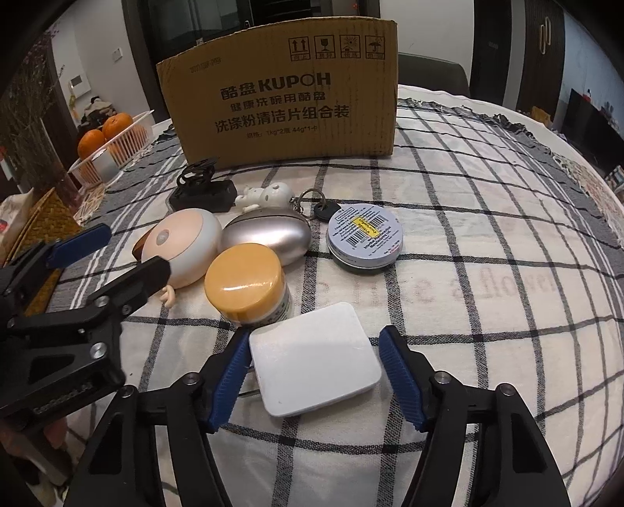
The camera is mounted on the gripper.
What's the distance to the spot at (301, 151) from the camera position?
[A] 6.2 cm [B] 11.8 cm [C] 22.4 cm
[C] 22.4 cm

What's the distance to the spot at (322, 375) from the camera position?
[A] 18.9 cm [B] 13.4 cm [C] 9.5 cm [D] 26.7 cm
[C] 9.5 cm

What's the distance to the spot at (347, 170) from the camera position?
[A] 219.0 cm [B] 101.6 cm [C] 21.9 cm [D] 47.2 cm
[C] 21.9 cm

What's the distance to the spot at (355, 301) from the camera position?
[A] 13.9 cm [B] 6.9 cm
[A] 13.9 cm

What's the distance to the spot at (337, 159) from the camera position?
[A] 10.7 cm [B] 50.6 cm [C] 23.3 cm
[C] 23.3 cm

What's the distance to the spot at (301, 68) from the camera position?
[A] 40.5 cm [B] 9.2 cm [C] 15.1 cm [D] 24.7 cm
[C] 15.1 cm

